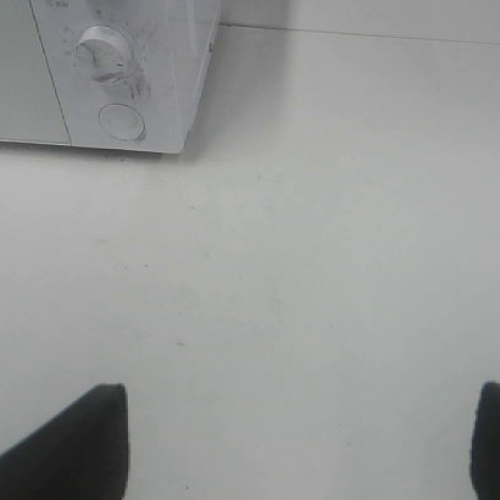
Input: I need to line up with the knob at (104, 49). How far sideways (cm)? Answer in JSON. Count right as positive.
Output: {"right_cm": -13}
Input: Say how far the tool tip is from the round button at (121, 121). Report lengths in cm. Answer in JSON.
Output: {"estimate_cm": 43}
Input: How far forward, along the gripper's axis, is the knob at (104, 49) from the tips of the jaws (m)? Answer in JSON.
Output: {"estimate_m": 0.35}
